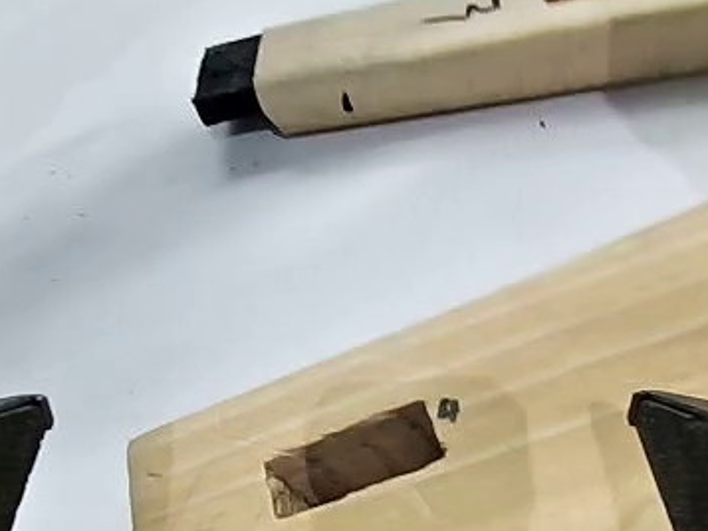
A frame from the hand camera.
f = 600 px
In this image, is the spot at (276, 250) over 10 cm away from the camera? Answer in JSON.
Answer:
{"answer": true}
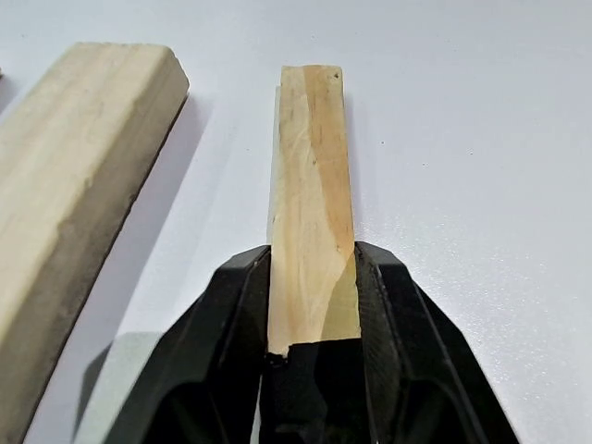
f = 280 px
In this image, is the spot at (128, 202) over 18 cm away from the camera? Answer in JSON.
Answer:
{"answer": false}
